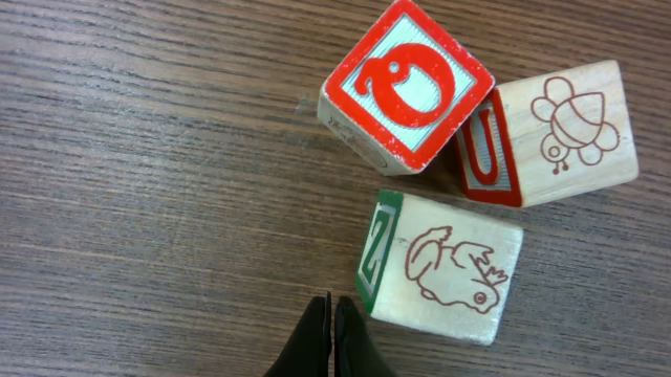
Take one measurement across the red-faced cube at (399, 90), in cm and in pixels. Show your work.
Real span ~ 3.0 cm
Edges: (352, 49), (452, 135)
Span in pixels = sqrt((452 - 352)**2 + (135 - 49)**2) = 132 px
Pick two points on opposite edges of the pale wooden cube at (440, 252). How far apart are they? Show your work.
Real span ~ 2.9 cm
Edges: (419, 329), (453, 207)
Span in pixels = sqrt((453 - 419)**2 + (329 - 207)**2) = 127 px
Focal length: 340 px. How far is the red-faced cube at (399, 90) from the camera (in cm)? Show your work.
Depth = focal length * real span / span in pixels = 340 * 3.0 / 132 = 7.7 cm
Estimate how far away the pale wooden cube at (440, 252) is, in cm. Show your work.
Depth = focal length * real span / span in pixels = 340 * 2.9 / 127 = 7.8 cm
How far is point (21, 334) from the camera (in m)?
0.10
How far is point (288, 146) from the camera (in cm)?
10.5
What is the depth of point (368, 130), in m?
0.08
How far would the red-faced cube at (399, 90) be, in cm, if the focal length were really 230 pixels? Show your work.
Depth = focal length * real span / span in pixels = 230 * 3.0 / 132 = 5.2 cm
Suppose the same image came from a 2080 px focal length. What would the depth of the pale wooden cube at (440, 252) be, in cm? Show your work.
Depth = focal length * real span / span in pixels = 2080 * 2.9 / 127 = 47.5 cm
